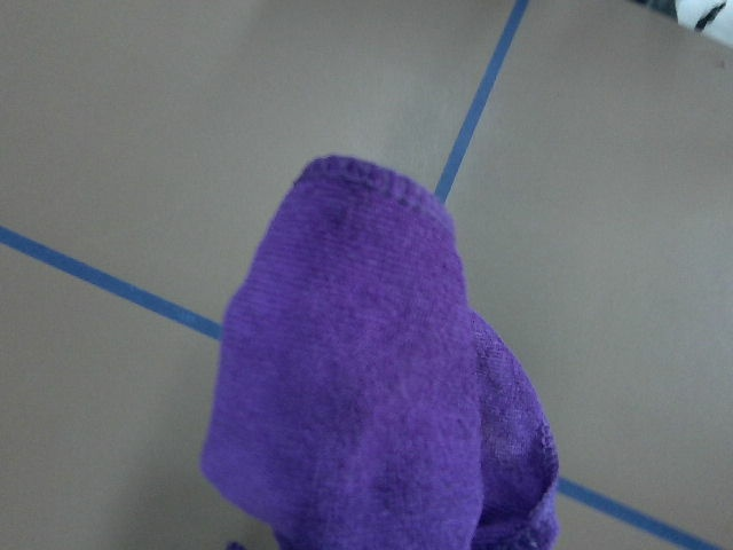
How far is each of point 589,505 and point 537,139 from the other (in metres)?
0.264

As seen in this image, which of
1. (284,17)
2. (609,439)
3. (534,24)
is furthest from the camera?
(534,24)

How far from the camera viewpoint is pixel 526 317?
371 millimetres

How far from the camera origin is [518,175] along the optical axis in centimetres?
40.2

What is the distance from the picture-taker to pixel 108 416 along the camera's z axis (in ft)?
1.054

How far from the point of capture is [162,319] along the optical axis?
1.120ft

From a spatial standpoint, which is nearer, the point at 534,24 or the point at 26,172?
the point at 26,172

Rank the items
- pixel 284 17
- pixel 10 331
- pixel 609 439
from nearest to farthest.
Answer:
pixel 10 331 → pixel 609 439 → pixel 284 17

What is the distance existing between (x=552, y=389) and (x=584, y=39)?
0.294 metres

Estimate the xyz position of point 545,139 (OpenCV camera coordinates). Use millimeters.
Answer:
(139, -105, 414)

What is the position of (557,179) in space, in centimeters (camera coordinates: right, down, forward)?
(14.5, -7.2, 40.5)

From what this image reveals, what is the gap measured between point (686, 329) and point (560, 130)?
6.94 inches

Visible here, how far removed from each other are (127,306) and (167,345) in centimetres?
3.7

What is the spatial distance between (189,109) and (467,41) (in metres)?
0.226

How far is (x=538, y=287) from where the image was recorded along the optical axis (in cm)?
37.9

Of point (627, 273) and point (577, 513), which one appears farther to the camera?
point (627, 273)

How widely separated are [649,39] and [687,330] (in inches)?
9.95

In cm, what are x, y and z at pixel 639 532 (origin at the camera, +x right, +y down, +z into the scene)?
(17.5, 16.7, 34.0)

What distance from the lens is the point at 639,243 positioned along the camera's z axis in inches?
15.67

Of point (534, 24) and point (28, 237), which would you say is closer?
point (28, 237)

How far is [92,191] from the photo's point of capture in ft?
1.178

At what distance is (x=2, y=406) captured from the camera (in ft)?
1.035

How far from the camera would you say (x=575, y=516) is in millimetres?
338
